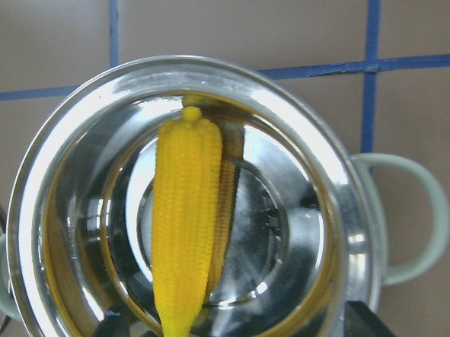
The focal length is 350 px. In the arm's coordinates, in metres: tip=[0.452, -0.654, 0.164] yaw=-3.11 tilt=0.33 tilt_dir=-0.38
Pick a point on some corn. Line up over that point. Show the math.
Corn: at (188, 156)
Going straight down, the gripper lands at: (273, 258)
Gap right in the picture ≈ -0.049 m
Gap up in the picture ≈ 0.081 m
Picture right, in the arm's axes = (cos(yaw), sin(yaw)) = (cos(-3.11), sin(-3.11)) = (-1.000, -0.032)
Picture up, in the arm's axes = (-sin(yaw), cos(yaw)) = (0.032, -1.000)
Move = gap right × picture right + gap up × picture up = -0.049 × (-1.000, -0.032) + 0.081 × (0.032, -1.000) = (0.052, -0.079) m
New position = tip + move = (0.452, -0.654) + (0.052, -0.079) = (0.504, -0.733) m
Length of the move = √(0.052² + (-0.079)²) = 0.095 m
Lined up before the move (within 0.02 m)? 0.095 ≥ 0.02, so no
